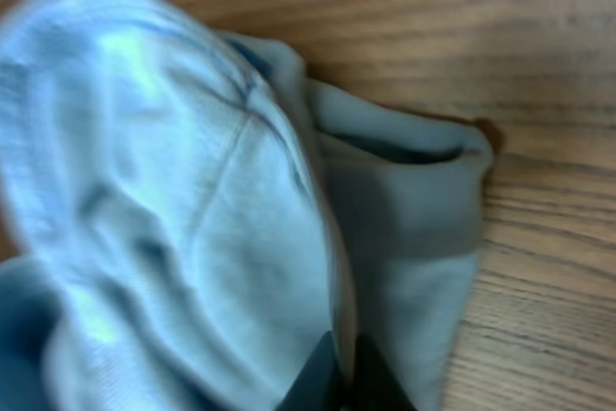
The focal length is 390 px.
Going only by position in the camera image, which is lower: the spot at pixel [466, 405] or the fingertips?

the spot at pixel [466, 405]

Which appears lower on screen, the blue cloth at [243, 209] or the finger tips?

the finger tips

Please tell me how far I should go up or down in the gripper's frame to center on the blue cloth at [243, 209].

0.5 inches up

